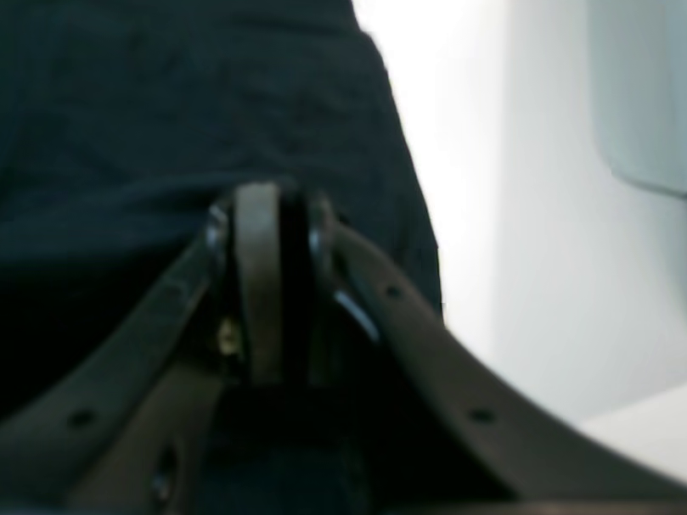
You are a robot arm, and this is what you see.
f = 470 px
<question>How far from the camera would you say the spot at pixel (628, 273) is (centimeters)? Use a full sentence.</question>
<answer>The spot at pixel (628, 273) appears at a camera distance of 31.1 cm.</answer>
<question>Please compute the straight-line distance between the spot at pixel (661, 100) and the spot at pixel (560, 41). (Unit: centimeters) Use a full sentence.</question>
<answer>A string stretched from the spot at pixel (661, 100) to the spot at pixel (560, 41) would measure 8.6 cm.</answer>
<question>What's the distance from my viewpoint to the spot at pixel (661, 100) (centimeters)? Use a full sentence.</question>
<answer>The spot at pixel (661, 100) is at a depth of 37.4 cm.</answer>
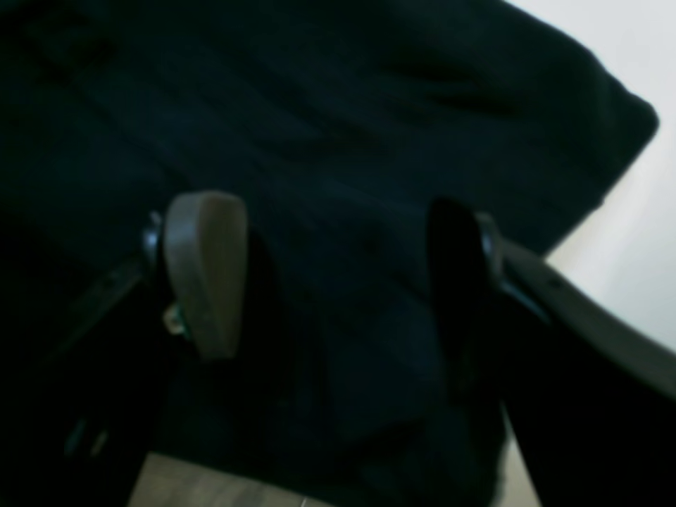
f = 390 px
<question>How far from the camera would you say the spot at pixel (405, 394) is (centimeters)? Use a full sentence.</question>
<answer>The spot at pixel (405, 394) appears at a camera distance of 13.5 cm.</answer>
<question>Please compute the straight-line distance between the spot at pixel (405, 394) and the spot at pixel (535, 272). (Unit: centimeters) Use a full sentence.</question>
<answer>A string stretched from the spot at pixel (405, 394) to the spot at pixel (535, 272) would measure 7.6 cm.</answer>
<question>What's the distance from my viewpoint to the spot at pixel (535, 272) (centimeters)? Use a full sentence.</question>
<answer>The spot at pixel (535, 272) is at a depth of 7.7 cm.</answer>
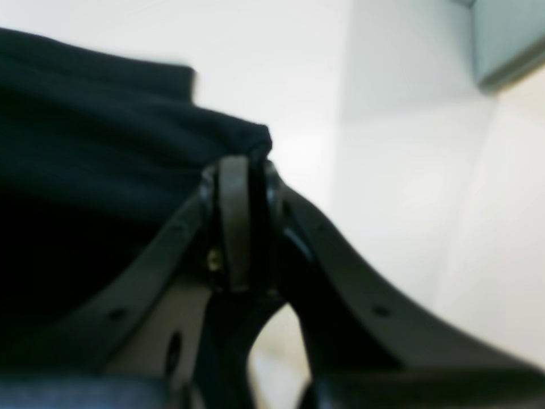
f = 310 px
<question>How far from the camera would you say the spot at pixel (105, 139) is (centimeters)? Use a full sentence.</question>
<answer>The spot at pixel (105, 139) appears at a camera distance of 16.7 cm.</answer>
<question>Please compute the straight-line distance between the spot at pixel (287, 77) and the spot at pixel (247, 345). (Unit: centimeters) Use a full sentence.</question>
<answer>A string stretched from the spot at pixel (287, 77) to the spot at pixel (247, 345) would measure 18.7 cm.</answer>
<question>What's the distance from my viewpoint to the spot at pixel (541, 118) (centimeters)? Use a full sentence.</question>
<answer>The spot at pixel (541, 118) is at a depth of 31.4 cm.</answer>
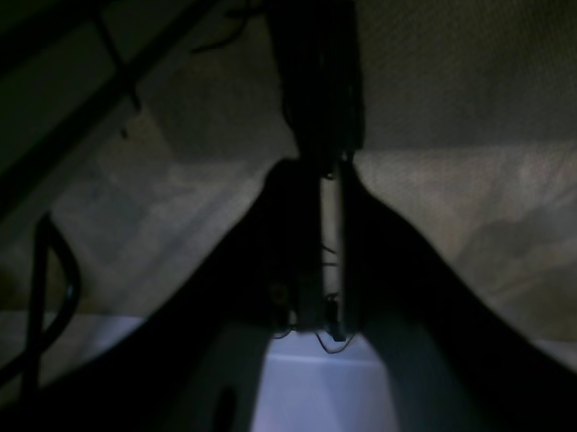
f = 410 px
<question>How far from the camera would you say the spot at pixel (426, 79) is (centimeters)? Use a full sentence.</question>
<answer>The spot at pixel (426, 79) appears at a camera distance of 59.4 cm.</answer>
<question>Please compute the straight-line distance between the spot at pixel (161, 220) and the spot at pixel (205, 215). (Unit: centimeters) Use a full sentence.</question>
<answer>A string stretched from the spot at pixel (161, 220) to the spot at pixel (205, 215) would measure 11.8 cm.</answer>
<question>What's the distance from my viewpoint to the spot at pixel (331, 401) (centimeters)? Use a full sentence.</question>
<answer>The spot at pixel (331, 401) is at a depth of 117.6 cm.</answer>
